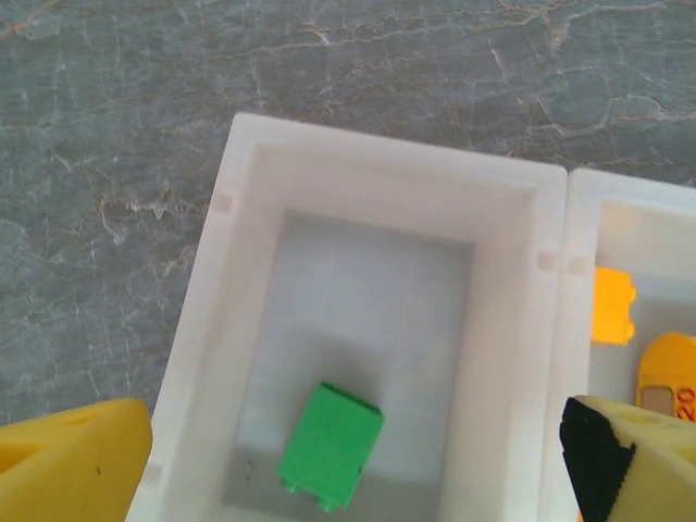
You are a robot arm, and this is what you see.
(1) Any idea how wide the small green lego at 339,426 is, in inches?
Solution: 1.2 in
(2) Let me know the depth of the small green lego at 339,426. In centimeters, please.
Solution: 17.5 cm
